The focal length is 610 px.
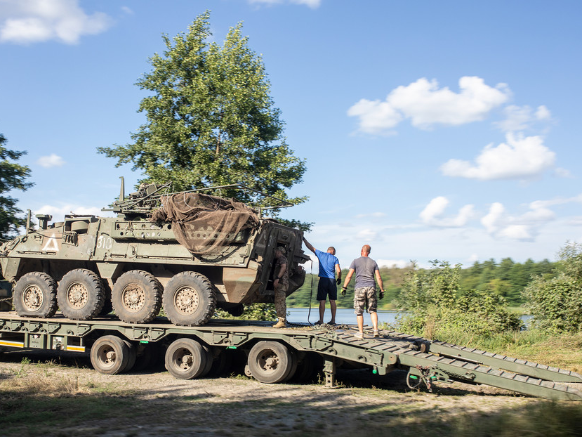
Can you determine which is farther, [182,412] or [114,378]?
[114,378]

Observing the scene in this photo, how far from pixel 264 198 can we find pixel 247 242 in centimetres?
1000

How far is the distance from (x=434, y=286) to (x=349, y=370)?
30.7 ft

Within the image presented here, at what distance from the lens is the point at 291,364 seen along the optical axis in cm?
1112

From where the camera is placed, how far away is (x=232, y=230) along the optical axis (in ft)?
38.9

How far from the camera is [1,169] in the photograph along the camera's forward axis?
2224cm

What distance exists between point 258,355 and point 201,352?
1132mm

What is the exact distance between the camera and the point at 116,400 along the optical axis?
939cm

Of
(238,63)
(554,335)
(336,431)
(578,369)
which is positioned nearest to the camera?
(336,431)

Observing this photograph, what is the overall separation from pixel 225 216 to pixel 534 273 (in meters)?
12.9

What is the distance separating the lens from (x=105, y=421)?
801 centimetres

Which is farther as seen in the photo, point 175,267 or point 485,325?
point 485,325

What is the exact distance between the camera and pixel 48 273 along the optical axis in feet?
46.5

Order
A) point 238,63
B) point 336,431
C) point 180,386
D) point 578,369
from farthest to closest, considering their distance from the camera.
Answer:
point 238,63
point 578,369
point 180,386
point 336,431

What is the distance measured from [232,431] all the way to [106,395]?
123 inches

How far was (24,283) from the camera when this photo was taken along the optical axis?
13295 millimetres

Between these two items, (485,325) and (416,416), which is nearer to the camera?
(416,416)

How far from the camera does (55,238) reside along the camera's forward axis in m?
13.4

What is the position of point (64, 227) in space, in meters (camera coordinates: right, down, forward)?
(-5.06, 0.20, 13.38)

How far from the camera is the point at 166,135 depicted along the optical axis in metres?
23.0

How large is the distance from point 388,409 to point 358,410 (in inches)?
17.7

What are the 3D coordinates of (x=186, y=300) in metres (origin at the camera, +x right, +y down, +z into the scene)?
(-2.09, 1.63, 12.08)

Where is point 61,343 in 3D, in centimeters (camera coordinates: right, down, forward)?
(-480, 262, 1252)
